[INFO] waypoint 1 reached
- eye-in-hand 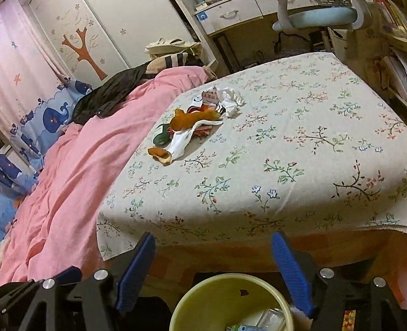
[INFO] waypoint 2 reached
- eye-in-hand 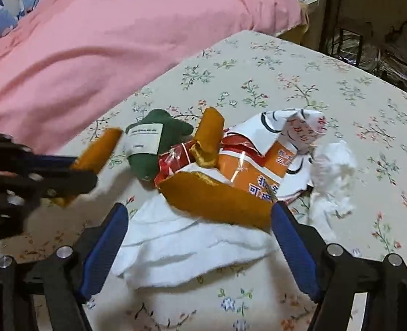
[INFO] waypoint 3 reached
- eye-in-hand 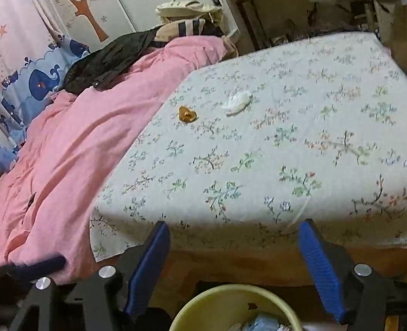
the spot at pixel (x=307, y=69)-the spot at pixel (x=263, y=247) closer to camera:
The spot at pixel (x=263, y=247).
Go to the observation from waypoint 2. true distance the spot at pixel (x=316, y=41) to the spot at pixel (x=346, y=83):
40.2 in.
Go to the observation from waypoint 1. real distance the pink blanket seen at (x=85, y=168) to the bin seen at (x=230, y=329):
20.8 in.
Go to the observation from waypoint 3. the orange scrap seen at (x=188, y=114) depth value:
16.5 in.
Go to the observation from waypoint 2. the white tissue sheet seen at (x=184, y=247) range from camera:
5.2 in.
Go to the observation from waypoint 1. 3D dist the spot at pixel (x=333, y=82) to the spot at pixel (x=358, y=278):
17.7 in.
